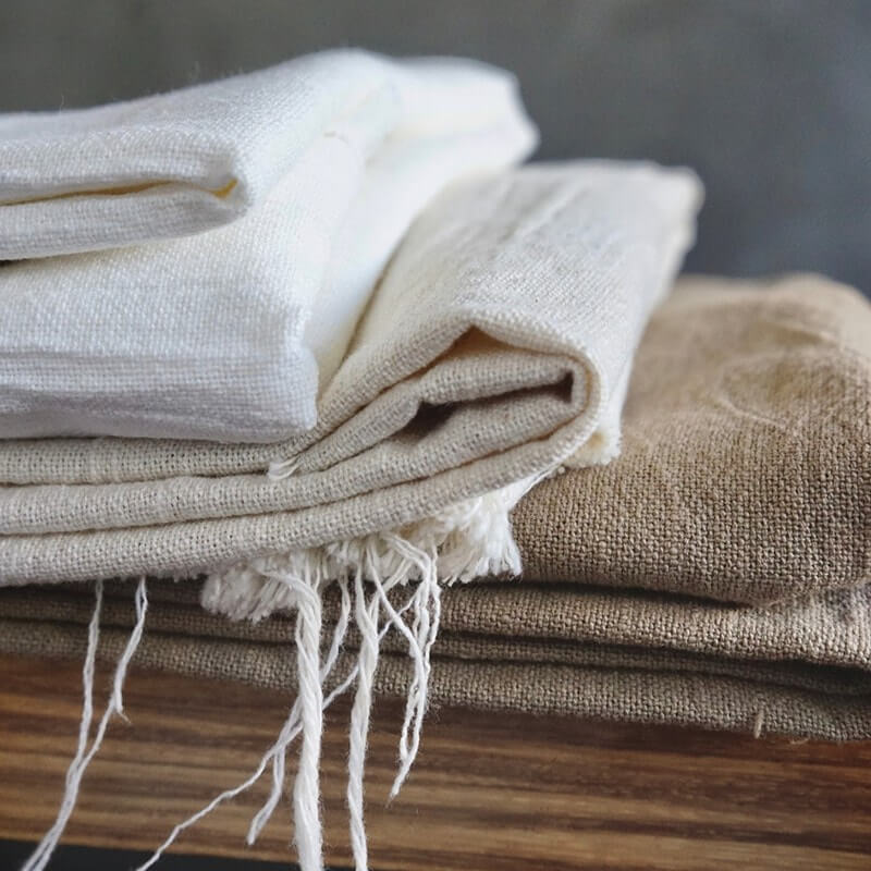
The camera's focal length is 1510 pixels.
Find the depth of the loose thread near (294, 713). Approx. 29.5 cm.
